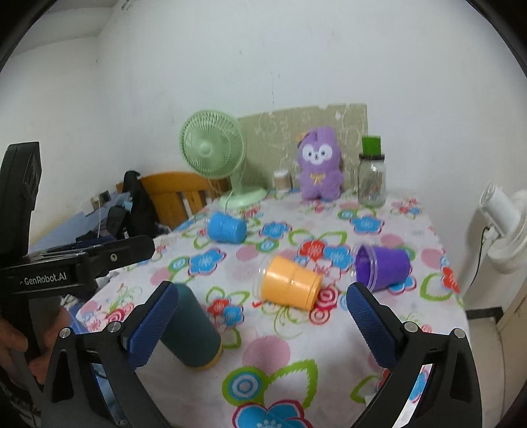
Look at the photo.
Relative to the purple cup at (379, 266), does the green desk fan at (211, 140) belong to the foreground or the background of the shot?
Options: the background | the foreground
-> the background
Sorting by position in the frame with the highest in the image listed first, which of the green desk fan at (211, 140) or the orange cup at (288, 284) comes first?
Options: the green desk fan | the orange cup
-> the green desk fan
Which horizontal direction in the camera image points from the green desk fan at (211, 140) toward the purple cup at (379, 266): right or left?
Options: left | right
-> right
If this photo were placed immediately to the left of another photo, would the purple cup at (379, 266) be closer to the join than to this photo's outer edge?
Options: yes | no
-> yes
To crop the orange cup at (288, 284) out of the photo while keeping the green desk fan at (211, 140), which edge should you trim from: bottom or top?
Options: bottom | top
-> bottom
